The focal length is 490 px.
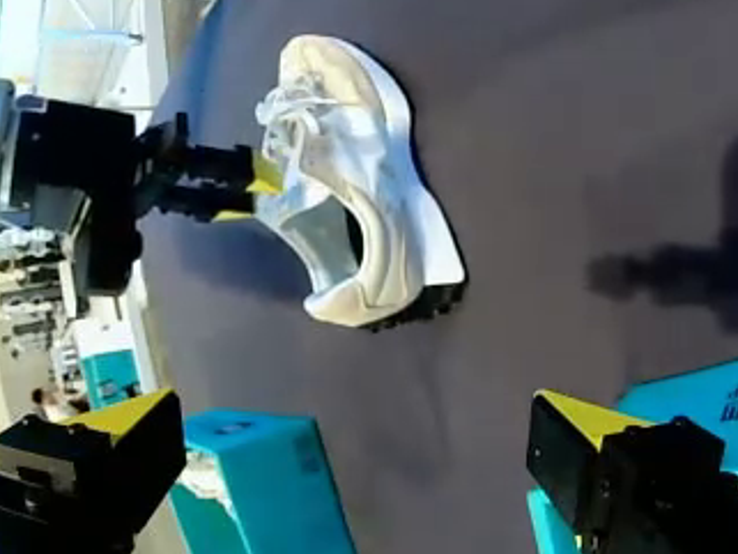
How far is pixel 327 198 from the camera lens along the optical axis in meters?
0.399

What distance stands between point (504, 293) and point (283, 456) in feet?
1.167

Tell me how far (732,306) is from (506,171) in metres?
0.190

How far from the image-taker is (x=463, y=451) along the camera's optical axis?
0.420 m

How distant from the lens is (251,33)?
58.8 centimetres

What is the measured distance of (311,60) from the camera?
40.1 cm

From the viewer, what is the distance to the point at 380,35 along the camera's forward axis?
414 mm

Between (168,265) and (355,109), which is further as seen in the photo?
(168,265)

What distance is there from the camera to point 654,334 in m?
0.278

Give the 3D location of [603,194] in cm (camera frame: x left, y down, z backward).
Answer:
(-15.5, -5.1, -29.1)

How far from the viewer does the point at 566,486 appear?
92 mm

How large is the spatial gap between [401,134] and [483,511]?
0.351 m

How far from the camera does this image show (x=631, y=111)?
265 millimetres

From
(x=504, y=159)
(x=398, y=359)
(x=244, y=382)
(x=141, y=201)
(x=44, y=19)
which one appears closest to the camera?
(x=141, y=201)

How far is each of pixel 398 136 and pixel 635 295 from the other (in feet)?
0.742

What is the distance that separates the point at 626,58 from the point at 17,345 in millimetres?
7219

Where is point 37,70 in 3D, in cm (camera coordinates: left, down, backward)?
(249.3, -147.0, -277.5)

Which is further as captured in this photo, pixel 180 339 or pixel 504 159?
pixel 180 339

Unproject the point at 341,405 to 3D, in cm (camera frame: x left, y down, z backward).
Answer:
(3.1, 15.0, -55.1)

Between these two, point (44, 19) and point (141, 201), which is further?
point (44, 19)

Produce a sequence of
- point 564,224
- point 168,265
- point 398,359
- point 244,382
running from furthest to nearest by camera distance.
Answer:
point 168,265 → point 244,382 → point 398,359 → point 564,224

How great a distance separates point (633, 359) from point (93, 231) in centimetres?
34.9

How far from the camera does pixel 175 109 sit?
32.76 inches
